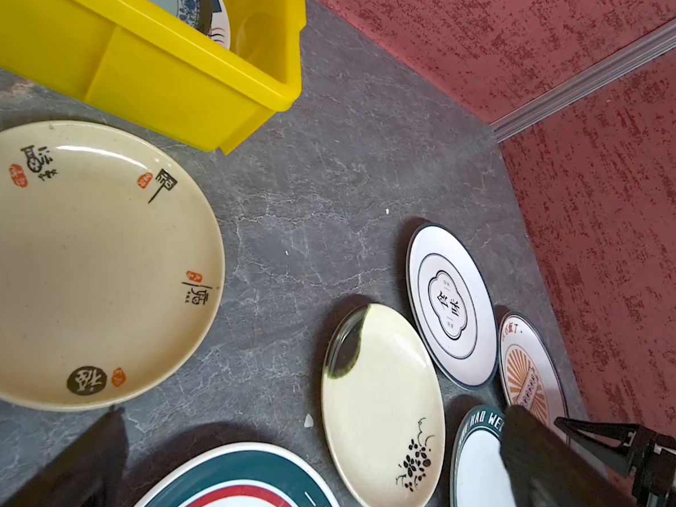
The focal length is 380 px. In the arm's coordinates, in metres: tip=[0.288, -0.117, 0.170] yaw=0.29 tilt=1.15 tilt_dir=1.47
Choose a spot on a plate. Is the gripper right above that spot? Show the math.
Plate: at (64, 250)
Where the gripper would land: (112, 447)
Offset right in the image ≈ -0.049 m
Offset up in the image ≈ 0.090 m
Image right, in the arm's axes = (cos(yaw), sin(yaw)) = (cos(0.29), sin(0.29)) = (0.958, 0.286)
Image up, in the arm's axes = (-sin(yaw), cos(yaw)) = (-0.286, 0.958)
Move = offset right * image right + offset up * image up = -0.049 * (0.958, 0.286) + 0.090 * (-0.286, 0.958) = (-0.073, 0.072) m
Target = tip + move = (0.288, -0.117) + (-0.073, 0.072) = (0.215, -0.045) m
Distance to move = sqrt((-0.073)^2 + 0.072^2) = 0.103 m
Lined up (within 0.02 m)? 0.103 >= 0.02, so no
